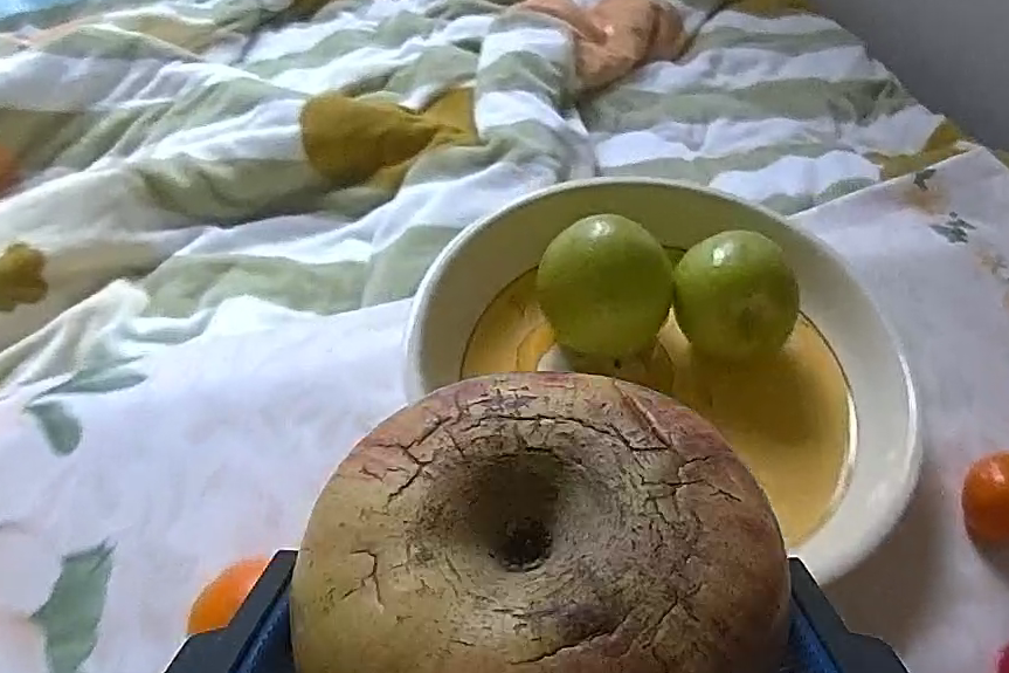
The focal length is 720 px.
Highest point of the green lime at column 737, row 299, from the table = 56 millimetres
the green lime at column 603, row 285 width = 52 millimetres
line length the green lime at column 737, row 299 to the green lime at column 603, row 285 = 51 millimetres
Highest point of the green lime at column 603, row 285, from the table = 57 millimetres
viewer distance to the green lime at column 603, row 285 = 264 millimetres
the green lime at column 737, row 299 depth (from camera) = 264 millimetres
